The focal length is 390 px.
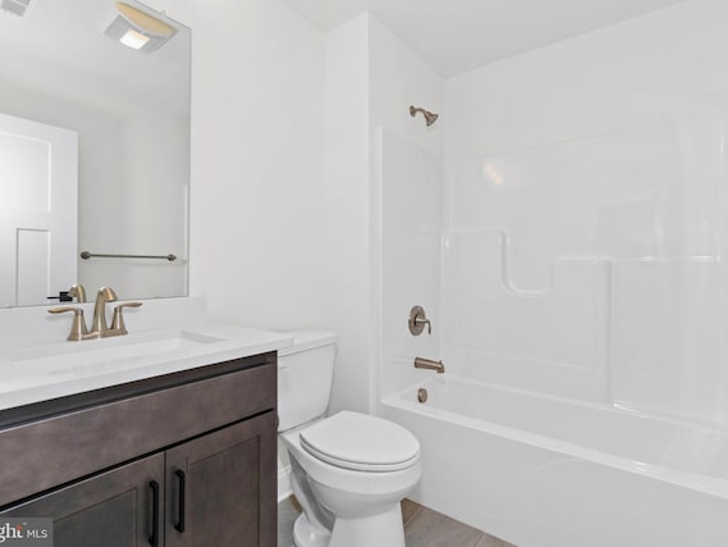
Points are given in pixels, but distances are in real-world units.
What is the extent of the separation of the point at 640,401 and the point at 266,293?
6.19ft

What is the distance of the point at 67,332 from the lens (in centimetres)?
126

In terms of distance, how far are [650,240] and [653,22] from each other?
1.08 m

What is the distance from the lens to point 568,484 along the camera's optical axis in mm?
1458

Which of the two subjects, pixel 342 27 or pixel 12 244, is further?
pixel 342 27

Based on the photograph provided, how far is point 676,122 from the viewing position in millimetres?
1830

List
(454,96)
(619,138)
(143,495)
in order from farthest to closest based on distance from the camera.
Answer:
(454,96) > (619,138) > (143,495)

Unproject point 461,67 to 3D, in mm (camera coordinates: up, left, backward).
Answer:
(1307, -620, -2475)

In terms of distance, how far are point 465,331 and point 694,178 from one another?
1.39m

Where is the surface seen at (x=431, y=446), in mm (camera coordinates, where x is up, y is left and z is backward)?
(-801, -316, -1810)

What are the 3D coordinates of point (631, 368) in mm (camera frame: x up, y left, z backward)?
(-471, -1331, -1917)

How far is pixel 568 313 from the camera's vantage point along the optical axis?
6.89 ft

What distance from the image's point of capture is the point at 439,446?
5.86ft

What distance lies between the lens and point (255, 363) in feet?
4.01

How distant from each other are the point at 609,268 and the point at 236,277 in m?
1.85

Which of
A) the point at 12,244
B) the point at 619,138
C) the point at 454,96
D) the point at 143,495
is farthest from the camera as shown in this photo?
the point at 454,96

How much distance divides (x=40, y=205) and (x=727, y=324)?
2.71m

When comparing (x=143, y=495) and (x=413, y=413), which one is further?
(x=413, y=413)

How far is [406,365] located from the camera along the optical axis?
7.15ft

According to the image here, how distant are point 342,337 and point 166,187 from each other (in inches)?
42.2

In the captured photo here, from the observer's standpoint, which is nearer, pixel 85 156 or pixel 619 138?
pixel 85 156

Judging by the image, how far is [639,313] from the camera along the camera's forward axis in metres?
1.91

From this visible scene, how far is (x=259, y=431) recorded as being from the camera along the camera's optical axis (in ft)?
3.95
